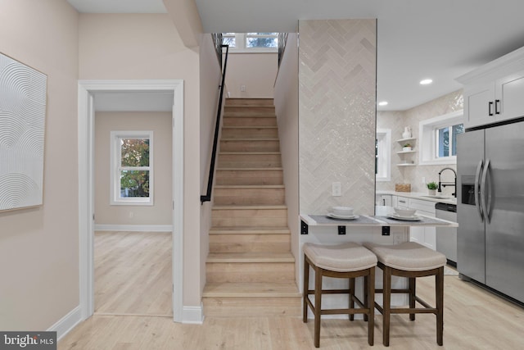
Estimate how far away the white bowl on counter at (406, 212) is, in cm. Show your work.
Edge pixels: (393, 212), (416, 212)
Actual span ≈ 16.9 cm
Span in pixels = 416 - 393 = 23 px
Focal length ≈ 280 px
Depth = focal length · actual span / span in pixels = 280 · 16.9 / 23 = 205.7 cm
